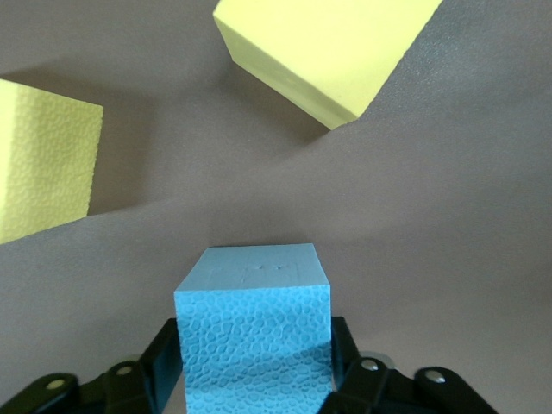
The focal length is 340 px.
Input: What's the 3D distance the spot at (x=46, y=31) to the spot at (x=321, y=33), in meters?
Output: Looks like 0.147 m.
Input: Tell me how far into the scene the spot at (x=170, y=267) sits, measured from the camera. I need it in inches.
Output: Maybe 7.3 in.
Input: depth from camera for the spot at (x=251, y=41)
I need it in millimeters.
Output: I'd say 111 mm.
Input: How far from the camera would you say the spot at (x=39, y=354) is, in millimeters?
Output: The depth is 195 mm.
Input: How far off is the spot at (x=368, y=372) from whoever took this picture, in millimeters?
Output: Its depth is about 107 mm.
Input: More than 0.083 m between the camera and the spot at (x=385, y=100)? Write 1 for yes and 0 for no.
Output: 1
